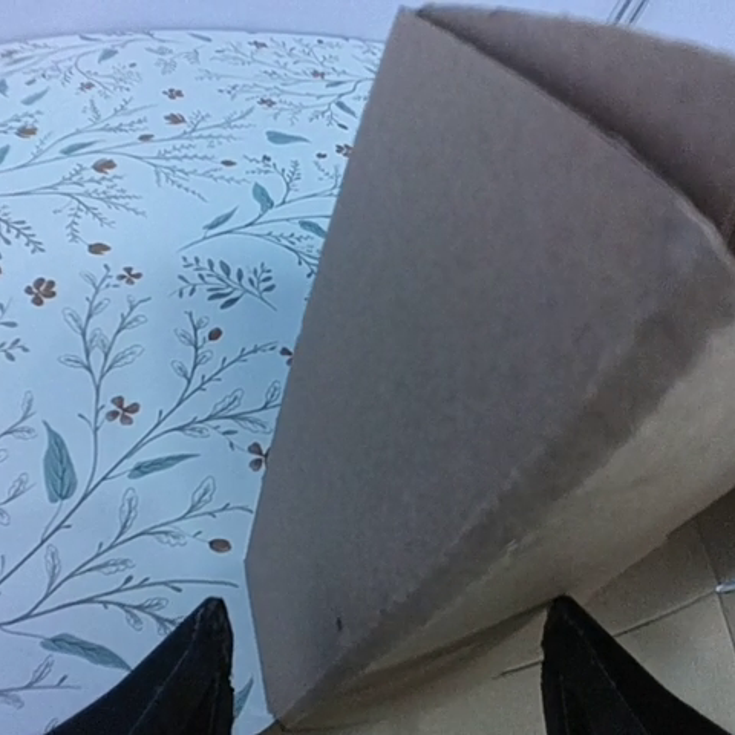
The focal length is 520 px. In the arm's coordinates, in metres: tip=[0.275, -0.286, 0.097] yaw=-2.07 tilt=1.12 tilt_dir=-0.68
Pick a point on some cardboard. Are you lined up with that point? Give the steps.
Cardboard: pixel (458, 375)
Where the gripper would land if lowered vertically: (389, 630)
Offset right in the image ≈ -0.014 m (measured in the arm's xy plane; from this camera angle, the point appears right of the landing spot)
Offset up in the image ≈ 0.019 m
Image right, in the arm's axes = (cos(yaw), sin(yaw)) = (cos(-2.07), sin(-2.07)) = (-0.479, -0.878)
Image up, in the arm's axes = (-sin(yaw), cos(yaw)) = (0.878, -0.479)
Move = offset right · image right + offset up · image up = -0.014 · (-0.479, -0.878) + 0.019 · (0.878, -0.479) = (0.023, 0.003) m
Goal = tip + move = (0.275, -0.286) + (0.023, 0.003) = (0.298, -0.283) m
Distance to move = √(0.023² + 0.003²) = 0.023 m
Lined up (within 0.02 m)? 0.023 ≥ 0.02, so no
